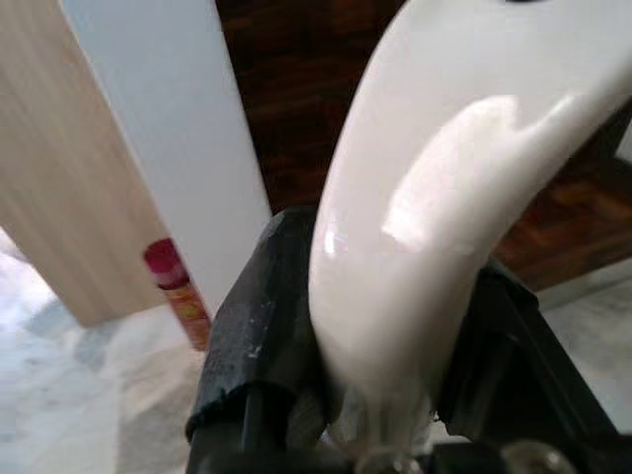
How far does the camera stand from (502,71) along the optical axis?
2.83 inches

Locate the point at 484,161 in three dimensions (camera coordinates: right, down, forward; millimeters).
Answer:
(31, -13, 73)

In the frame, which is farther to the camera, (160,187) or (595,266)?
(595,266)

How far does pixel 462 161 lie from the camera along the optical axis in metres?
0.076

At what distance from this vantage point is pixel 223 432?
89 millimetres

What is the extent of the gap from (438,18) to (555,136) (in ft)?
0.103

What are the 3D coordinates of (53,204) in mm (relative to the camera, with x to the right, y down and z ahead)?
(-633, -70, 964)

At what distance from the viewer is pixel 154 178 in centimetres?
51.0

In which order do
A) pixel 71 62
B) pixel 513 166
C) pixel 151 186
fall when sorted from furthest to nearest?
pixel 71 62, pixel 151 186, pixel 513 166

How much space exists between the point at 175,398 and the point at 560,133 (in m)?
1.062

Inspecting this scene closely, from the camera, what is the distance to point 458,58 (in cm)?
7.6

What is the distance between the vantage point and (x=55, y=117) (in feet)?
2.870

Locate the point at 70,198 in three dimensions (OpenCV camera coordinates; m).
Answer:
(-0.593, -0.085, 0.966)

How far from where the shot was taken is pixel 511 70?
2.80 inches

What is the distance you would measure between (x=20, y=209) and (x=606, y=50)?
116.4 cm

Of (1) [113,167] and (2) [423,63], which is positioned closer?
(2) [423,63]

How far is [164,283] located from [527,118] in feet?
3.058

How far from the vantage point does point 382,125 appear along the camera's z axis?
0.281 ft

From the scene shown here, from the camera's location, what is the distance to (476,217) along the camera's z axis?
7.6cm

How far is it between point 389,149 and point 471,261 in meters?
0.029

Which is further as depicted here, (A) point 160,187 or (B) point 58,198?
(B) point 58,198

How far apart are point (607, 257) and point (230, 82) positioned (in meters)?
0.844

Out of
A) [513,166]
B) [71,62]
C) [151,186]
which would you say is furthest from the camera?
[71,62]
